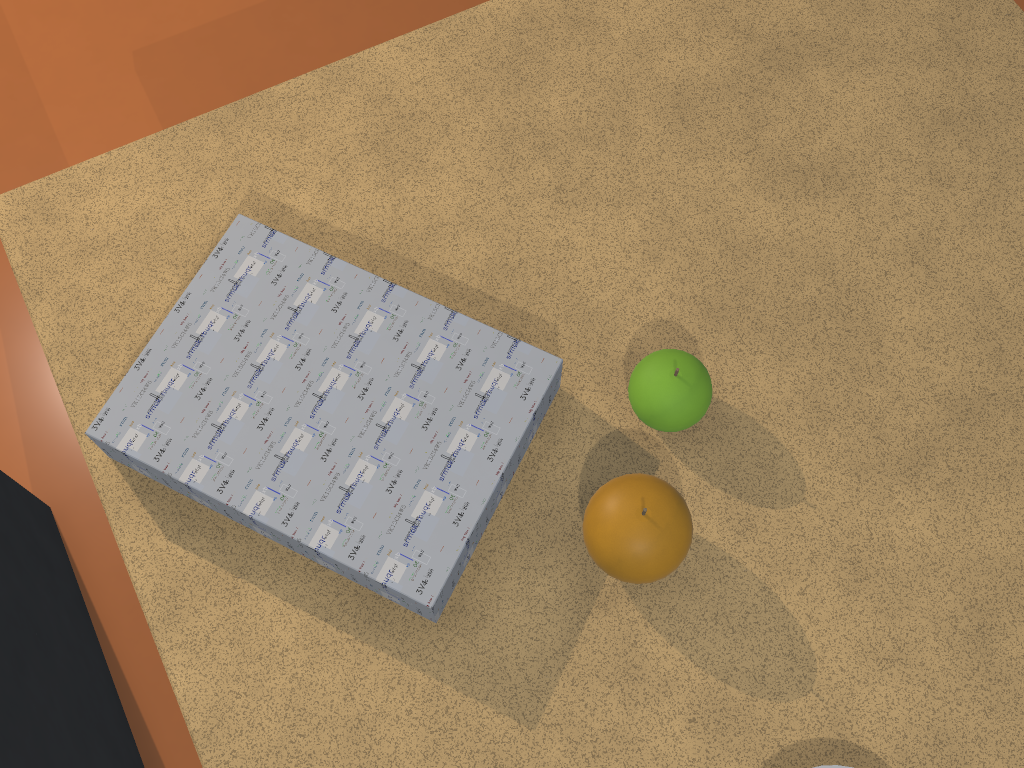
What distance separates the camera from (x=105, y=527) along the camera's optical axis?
1477mm

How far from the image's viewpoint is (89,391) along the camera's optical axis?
85.7cm

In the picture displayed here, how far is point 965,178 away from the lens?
0.943 metres

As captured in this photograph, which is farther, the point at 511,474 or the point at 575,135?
the point at 575,135

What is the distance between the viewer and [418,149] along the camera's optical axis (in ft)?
3.123

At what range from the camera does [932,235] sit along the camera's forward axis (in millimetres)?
920

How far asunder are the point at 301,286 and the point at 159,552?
0.750 feet

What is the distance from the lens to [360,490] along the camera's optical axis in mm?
769

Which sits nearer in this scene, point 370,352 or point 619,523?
point 619,523

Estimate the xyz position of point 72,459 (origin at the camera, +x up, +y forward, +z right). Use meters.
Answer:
(-0.107, 1.516, -0.623)

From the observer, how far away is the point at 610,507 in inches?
29.57

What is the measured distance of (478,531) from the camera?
785mm

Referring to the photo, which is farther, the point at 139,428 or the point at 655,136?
the point at 655,136

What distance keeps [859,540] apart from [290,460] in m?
0.431

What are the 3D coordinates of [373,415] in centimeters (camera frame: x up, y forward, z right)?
(-2.3, 79.2, -10.3)

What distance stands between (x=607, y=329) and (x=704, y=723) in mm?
316

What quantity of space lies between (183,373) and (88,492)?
78.9 cm
